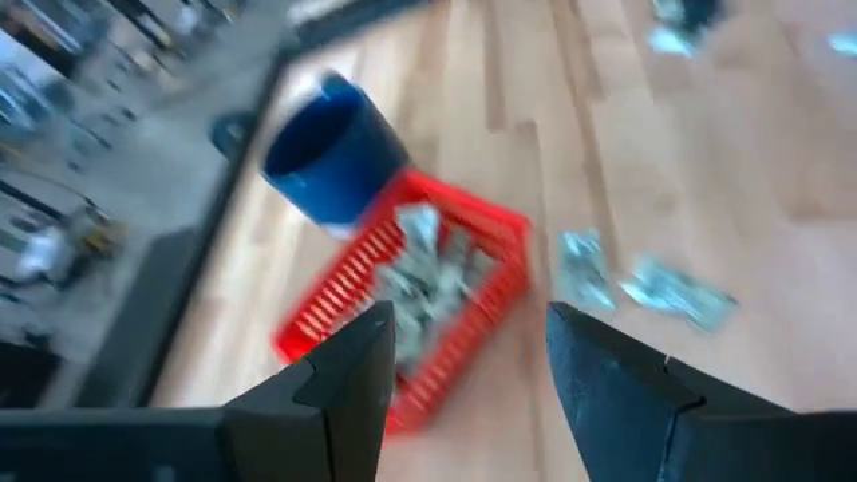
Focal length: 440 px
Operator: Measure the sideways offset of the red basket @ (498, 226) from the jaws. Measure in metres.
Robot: 0.030 metres to the right
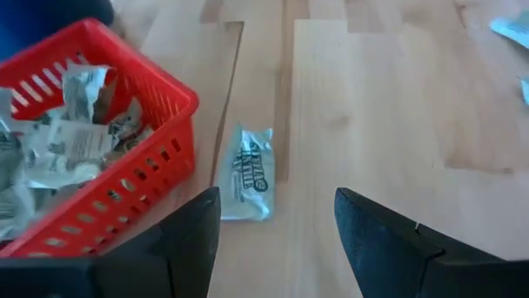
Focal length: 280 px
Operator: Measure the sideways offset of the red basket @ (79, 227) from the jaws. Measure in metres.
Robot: 0.083 metres to the left
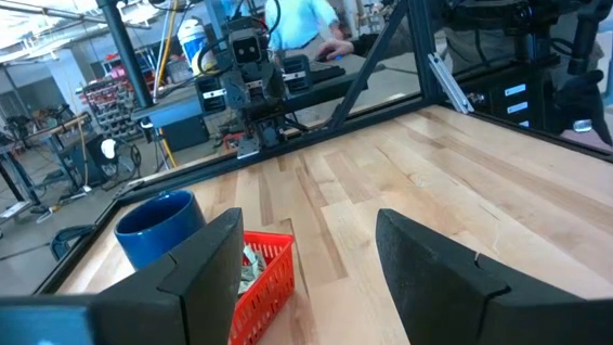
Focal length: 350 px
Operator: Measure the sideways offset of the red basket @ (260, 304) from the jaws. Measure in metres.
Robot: 0.028 metres to the left
